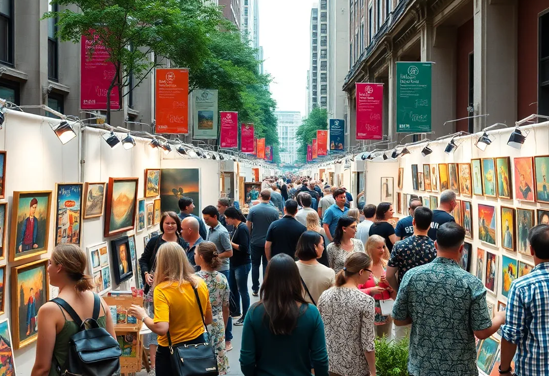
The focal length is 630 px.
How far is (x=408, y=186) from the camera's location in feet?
55.2

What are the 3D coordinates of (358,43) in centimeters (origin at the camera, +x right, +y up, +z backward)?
(735, 1258, -5456)

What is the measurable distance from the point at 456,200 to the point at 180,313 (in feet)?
26.1

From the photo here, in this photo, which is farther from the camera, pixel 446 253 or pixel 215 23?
pixel 215 23

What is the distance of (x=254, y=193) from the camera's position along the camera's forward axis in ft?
95.2

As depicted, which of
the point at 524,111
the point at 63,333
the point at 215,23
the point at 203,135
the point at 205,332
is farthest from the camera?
the point at 203,135

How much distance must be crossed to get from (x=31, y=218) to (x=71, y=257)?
2.61 metres

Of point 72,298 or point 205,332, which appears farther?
point 205,332

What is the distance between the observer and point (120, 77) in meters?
19.8

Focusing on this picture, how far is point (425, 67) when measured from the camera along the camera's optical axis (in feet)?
62.3

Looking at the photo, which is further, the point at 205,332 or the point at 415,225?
the point at 415,225

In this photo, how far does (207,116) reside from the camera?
93.4 feet

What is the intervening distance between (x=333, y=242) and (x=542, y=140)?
3.04 meters

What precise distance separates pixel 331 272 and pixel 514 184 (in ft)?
12.7

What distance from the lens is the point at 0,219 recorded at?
623cm

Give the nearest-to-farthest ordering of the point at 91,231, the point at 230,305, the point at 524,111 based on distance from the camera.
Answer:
the point at 230,305
the point at 91,231
the point at 524,111

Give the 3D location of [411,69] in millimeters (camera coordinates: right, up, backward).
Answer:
(4161, 3596, -18926)

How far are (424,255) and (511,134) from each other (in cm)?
286

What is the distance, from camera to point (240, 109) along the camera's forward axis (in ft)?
130

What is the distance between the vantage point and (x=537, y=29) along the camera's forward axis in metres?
17.5

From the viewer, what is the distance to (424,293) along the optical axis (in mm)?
4846

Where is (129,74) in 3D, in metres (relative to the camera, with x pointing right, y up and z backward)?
(-4.89, 3.84, -21.27)

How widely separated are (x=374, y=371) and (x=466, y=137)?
22.7ft
